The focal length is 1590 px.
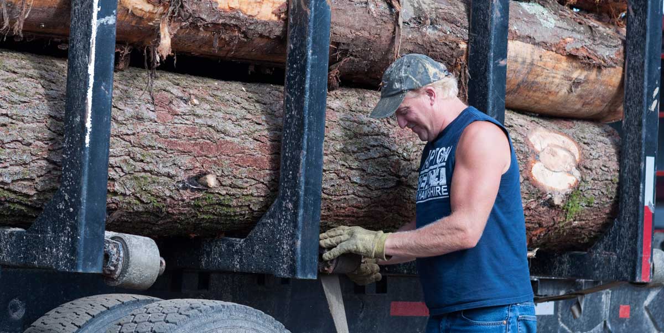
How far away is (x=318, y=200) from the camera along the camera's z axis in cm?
562

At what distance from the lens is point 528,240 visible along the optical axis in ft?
24.8

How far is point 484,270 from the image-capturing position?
563cm

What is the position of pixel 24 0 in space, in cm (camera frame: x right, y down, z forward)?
(-98, -53, 508)

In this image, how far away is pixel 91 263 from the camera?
4809mm

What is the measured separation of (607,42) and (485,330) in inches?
104

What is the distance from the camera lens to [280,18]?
5961 millimetres

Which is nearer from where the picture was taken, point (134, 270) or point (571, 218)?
point (134, 270)

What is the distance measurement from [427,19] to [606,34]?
5.03ft

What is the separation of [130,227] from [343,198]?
94cm

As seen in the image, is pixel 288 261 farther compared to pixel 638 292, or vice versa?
pixel 638 292

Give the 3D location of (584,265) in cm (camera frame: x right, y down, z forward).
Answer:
(125, 49, 789)

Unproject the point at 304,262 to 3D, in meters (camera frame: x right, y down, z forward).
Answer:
(-0.09, 0.33, 5.52)

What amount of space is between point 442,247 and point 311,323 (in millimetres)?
1958

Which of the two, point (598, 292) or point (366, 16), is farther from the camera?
point (598, 292)

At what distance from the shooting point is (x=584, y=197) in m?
7.48

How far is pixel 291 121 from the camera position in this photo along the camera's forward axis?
5.66 metres

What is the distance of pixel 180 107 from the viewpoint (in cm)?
562

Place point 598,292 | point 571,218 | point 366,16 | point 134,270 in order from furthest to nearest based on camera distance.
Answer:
point 598,292
point 571,218
point 366,16
point 134,270

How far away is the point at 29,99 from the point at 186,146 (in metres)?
0.69

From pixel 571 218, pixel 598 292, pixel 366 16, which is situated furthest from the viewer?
pixel 598 292

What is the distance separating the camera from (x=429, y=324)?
6094mm

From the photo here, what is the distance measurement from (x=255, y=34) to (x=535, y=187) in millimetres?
1789
